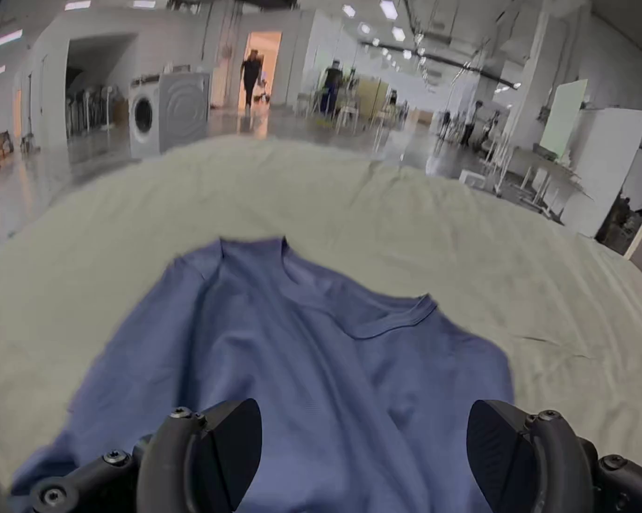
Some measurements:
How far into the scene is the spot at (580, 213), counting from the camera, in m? 1.963
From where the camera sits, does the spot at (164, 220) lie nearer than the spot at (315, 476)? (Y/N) N
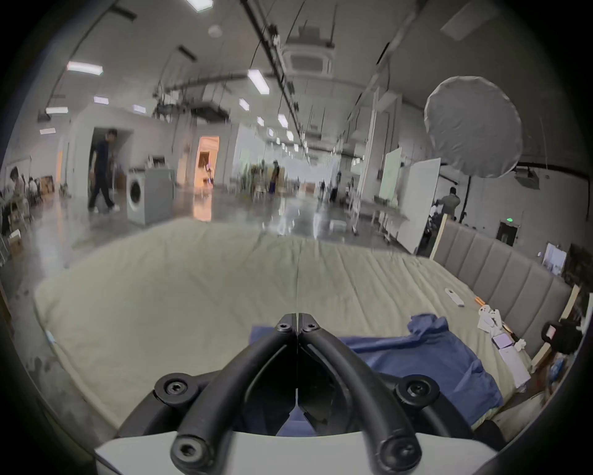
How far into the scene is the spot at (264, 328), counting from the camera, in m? 0.375
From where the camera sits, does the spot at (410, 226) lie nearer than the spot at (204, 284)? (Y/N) N
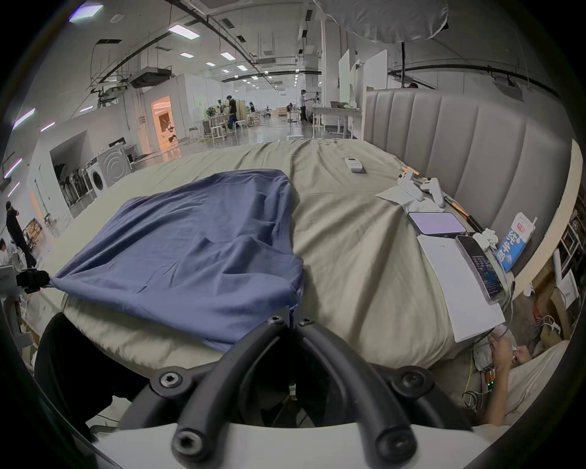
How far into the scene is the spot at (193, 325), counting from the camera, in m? 0.144
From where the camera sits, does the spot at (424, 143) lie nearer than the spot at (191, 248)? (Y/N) N
